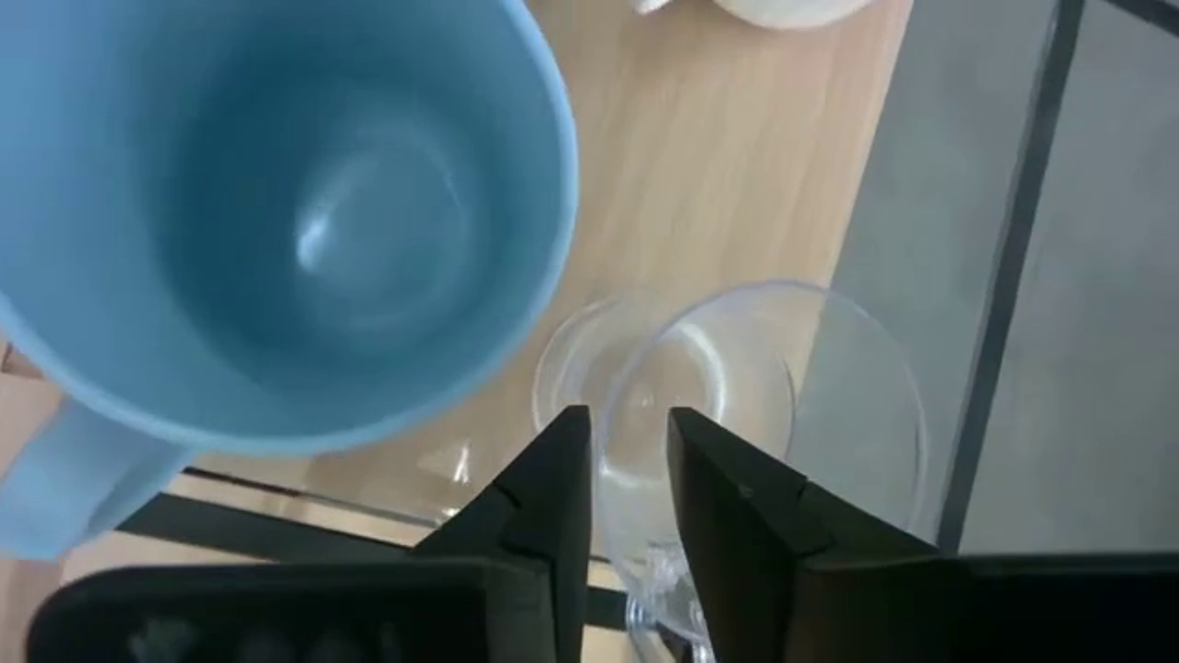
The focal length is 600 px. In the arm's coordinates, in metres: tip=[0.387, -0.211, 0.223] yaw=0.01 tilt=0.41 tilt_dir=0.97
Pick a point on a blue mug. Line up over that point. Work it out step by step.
Blue mug: pixel (279, 205)
Spot straight below the gripper: (555, 378)
Error right in the image ≈ -0.079 m
Error up in the image ≈ 0.050 m
Image right, in the arm's axes = (cos(yaw), sin(yaw)) = (cos(0.01), sin(0.01)) = (1.000, 0.010)
Image up, in the arm's axes = (-sin(yaw), cos(yaw)) = (-0.010, 1.000)
Move = error right * image right + error up * image up = -0.079 * (1.000, 0.010) + 0.050 * (-0.010, 1.000) = (-0.080, 0.049) m
New position = tip + move = (0.387, -0.211) + (-0.080, 0.049) = (0.307, -0.162) m
Distance to move = sqrt((-0.080)^2 + 0.049^2) = 0.094 m
Lined up to begin with (within 0.02 m)? 0.094 >= 0.02, so no
